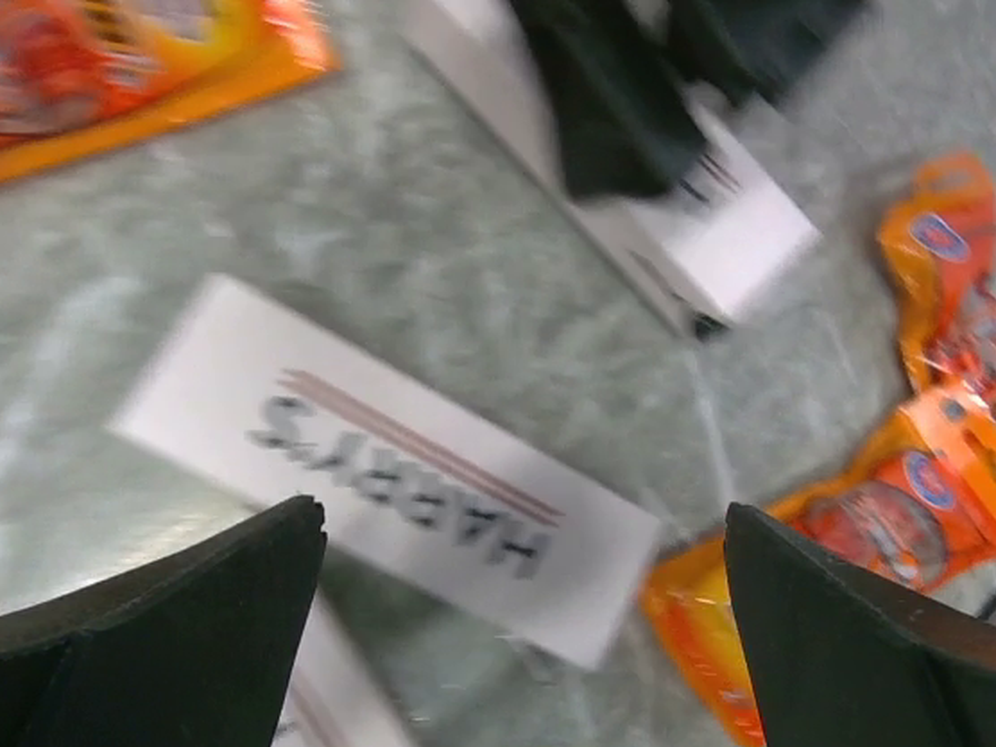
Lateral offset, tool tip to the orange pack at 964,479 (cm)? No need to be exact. About 18 cm right.
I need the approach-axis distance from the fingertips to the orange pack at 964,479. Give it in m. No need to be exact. Approx. 0.09 m.
